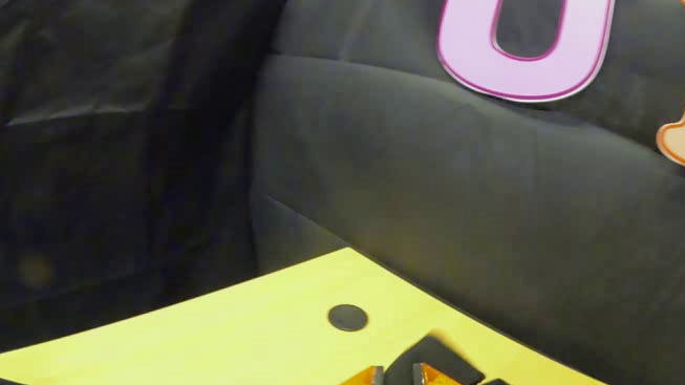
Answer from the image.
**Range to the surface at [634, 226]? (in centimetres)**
30.6

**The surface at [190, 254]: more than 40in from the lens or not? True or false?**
false

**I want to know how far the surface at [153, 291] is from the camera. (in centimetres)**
77.9

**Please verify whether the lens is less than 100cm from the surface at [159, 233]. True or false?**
true

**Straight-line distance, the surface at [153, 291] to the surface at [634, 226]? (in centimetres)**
100.6

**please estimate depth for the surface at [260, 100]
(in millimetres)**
758

